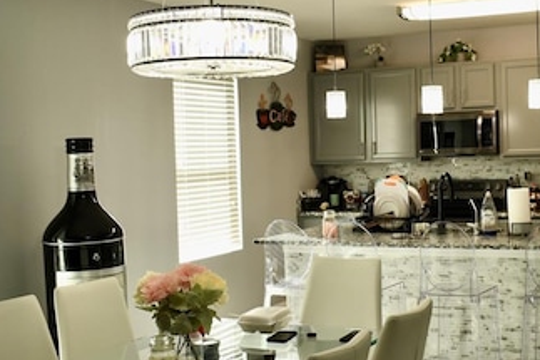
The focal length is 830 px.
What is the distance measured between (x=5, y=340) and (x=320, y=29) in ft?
16.0

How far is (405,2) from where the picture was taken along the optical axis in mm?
6299

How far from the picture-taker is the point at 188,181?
662 cm

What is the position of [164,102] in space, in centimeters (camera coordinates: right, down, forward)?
(-77, -57, 630)

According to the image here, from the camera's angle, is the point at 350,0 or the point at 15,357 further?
the point at 350,0

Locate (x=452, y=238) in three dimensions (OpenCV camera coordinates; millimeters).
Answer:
(1175, 379, 5256)

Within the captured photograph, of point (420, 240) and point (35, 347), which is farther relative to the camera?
point (420, 240)

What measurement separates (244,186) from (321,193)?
4.08 feet

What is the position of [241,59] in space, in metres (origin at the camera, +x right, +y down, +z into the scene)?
(-0.09, -0.39, 2.74)

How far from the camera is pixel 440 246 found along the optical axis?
509 centimetres

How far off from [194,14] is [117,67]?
10.7 ft

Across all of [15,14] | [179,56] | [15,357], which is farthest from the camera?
[15,14]

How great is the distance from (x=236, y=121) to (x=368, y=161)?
1.57 metres

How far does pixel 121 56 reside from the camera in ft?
19.2

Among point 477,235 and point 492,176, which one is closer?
point 477,235

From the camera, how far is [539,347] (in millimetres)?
5057

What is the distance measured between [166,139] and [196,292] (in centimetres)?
340

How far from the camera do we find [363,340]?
2.45 m

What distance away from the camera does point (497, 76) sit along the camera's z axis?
24.1ft

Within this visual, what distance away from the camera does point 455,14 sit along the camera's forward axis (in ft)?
20.3

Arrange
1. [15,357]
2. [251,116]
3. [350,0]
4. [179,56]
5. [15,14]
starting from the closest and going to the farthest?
[179,56] < [15,357] < [15,14] < [350,0] < [251,116]

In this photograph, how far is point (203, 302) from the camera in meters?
3.02

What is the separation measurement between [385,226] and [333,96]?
1.14 m
